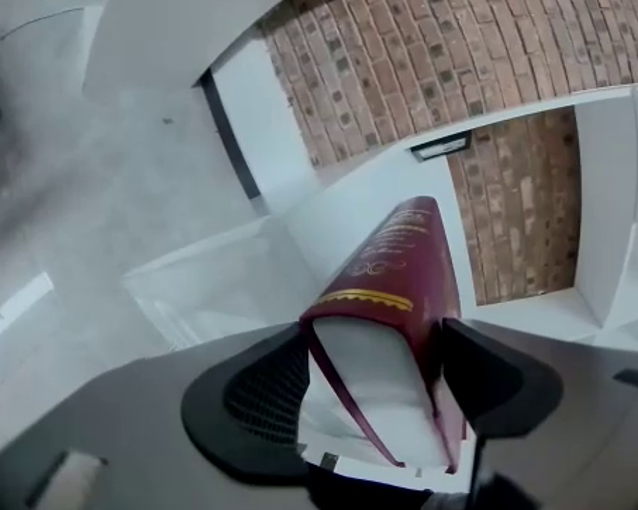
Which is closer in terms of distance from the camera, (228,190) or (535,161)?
(535,161)

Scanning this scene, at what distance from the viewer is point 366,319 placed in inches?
2.72

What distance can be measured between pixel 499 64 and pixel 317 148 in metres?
0.669

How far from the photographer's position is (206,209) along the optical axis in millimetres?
783

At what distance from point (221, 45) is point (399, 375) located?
95.7 centimetres

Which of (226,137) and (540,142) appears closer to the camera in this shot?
(540,142)

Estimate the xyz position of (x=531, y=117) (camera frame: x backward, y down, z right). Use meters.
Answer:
(-0.344, -0.396, 0.610)

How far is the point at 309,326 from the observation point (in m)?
0.084

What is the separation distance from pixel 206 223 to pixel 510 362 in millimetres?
884

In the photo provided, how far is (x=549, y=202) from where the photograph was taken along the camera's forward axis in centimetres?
43.8

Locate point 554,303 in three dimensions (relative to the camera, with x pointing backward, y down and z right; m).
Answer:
(-0.490, 0.227, 0.831)

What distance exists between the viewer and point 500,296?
2.350 ft

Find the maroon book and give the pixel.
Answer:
(392, 268)

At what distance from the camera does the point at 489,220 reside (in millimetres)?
584

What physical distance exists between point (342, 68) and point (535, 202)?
80.6cm

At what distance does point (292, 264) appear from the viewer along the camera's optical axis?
0.343ft

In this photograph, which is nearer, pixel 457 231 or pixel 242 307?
pixel 242 307

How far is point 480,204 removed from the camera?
0.571 metres
